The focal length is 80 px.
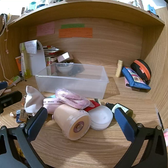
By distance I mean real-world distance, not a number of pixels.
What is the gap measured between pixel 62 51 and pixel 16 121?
1.481ft

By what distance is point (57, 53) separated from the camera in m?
0.420

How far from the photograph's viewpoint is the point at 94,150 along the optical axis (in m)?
0.126

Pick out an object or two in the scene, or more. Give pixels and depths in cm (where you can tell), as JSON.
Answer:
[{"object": "bag", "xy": [71, 99], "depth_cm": 16.8}, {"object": "white round puck", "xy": [101, 117], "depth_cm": 17.7}, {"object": "dark green dropper bottle", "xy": [123, 108]}, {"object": "white cloth pouch", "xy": [31, 102], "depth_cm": 15.9}, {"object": "pink round case", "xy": [51, 104], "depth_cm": 17.0}, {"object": "clear plastic bin", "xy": [71, 84]}]

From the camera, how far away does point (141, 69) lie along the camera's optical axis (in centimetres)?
30.1

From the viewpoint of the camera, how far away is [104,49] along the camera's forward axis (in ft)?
1.409

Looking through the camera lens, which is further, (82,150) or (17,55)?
(17,55)

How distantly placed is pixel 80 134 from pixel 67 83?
0.547 ft

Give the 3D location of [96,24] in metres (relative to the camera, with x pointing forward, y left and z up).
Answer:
(0.359, -0.072, 0.341)

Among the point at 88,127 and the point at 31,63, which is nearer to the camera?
the point at 88,127

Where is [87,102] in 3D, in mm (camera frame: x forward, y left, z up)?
(179, -9, -41)

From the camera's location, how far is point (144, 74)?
11.49 inches

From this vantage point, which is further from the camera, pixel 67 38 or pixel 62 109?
pixel 67 38

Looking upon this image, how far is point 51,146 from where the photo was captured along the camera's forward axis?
0.123 metres

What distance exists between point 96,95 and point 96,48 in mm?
297

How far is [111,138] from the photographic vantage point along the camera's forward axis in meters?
0.150

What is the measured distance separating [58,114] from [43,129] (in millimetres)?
70

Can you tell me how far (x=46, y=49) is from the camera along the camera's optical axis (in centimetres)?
39.4
